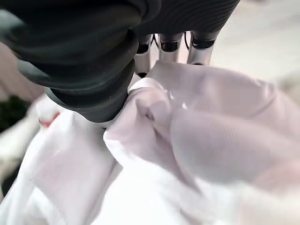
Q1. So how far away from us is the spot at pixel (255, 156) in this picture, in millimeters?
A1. 79 millimeters.

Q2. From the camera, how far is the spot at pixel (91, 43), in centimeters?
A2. Roughly 4.2 centimeters.

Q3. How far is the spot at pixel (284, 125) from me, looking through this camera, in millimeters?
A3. Roughly 95 millimeters from the viewpoint.

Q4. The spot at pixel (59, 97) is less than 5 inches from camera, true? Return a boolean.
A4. true

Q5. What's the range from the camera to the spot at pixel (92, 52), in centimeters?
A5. The depth is 4.5 centimeters.

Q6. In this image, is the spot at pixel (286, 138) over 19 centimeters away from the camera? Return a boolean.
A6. false

